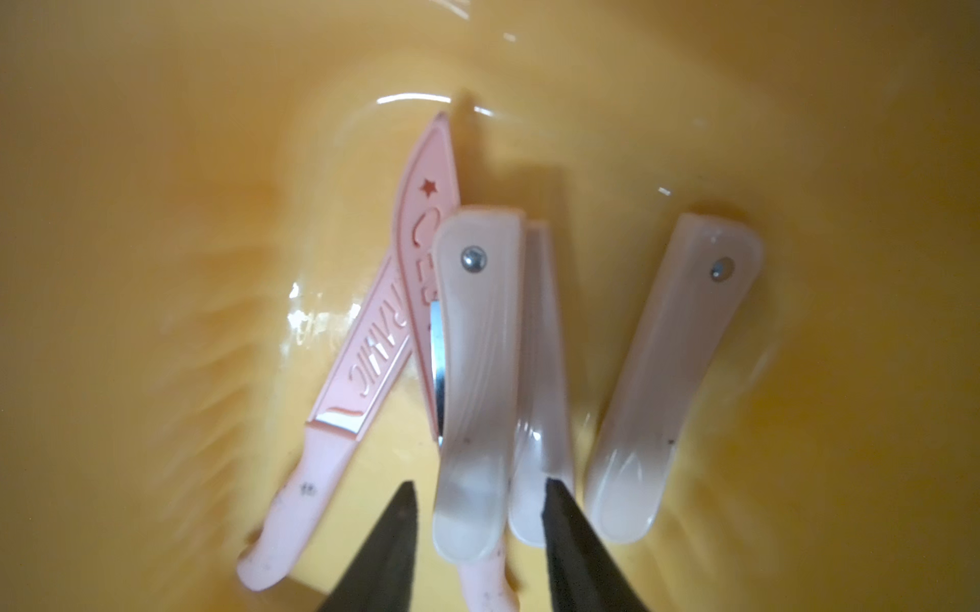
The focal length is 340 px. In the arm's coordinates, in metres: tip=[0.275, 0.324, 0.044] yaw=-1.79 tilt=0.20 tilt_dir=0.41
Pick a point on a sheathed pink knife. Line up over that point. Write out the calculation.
Sheathed pink knife: at (366, 360)
Spot straight below the gripper: (485, 501)
Error right in the image ≈ -0.038 m
Error up in the image ≈ 0.031 m
Image right, in the arm's axes = (cos(yaw), sin(yaw)) = (cos(-1.79), sin(-1.79)) = (-0.217, -0.976)
Image up, in the arm's axes = (-sin(yaw), cos(yaw)) = (0.976, -0.217)
Move = error right * image right + error up * image up = -0.038 * (-0.217, -0.976) + 0.031 * (0.976, -0.217) = (0.039, 0.030) m
Target = tip + move = (0.275, 0.324) + (0.039, 0.030) = (0.314, 0.354) m
Length of the move = sqrt(0.039^2 + 0.030^2) = 0.049 m
Lined up to begin with (within 0.02 m)? 0.049 >= 0.02, so no
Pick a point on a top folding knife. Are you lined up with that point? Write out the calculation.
Top folding knife: at (481, 345)
Spot straight below the gripper: (485, 501)
Error right in the image ≈ -0.001 m
Error up in the image ≈ 0.045 m
Image right, in the arm's axes = (cos(yaw), sin(yaw)) = (cos(-1.79), sin(-1.79)) = (-0.217, -0.976)
Image up, in the arm's axes = (-sin(yaw), cos(yaw)) = (0.976, -0.217)
Move = error right * image right + error up * image up = -0.001 * (-0.217, -0.976) + 0.045 * (0.976, -0.217) = (0.044, -0.009) m
Target = tip + move = (0.275, 0.324) + (0.044, -0.009) = (0.319, 0.315) m
Length of the move = sqrt(0.044^2 + (-0.009)^2) = 0.045 m
Lined up (within 0.02 m)? 0.045 >= 0.02, so no
